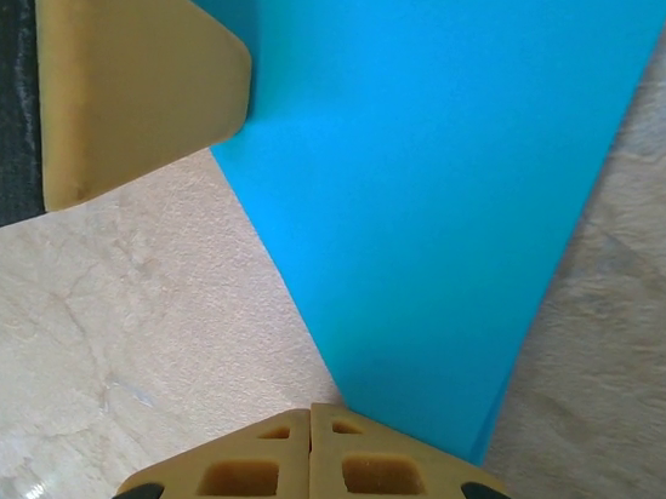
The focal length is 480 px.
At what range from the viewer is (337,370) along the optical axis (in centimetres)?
9.2

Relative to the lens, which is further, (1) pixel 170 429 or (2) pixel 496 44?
(1) pixel 170 429

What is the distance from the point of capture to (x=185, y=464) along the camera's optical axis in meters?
0.068

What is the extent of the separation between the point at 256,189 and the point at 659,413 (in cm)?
7.3

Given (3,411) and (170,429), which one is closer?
(170,429)

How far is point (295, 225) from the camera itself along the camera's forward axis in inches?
3.49

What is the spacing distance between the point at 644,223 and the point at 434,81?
0.033 meters

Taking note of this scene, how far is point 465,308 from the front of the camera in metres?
0.077

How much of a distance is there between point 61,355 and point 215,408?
7.0 cm

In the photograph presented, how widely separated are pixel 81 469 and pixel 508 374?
15.8 centimetres

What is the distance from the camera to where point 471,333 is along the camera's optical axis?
77 mm

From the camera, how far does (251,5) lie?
82 mm

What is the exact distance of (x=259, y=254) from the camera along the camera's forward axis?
0.097 metres

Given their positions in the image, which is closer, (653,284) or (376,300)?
(653,284)

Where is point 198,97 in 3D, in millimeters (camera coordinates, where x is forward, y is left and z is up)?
(74, 21, 24)

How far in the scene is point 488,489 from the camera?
6.3 centimetres

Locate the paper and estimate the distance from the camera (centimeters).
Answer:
[434, 175], 7.3 centimeters

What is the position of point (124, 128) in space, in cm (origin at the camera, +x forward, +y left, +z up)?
(6.3, 2.8, 1.6)
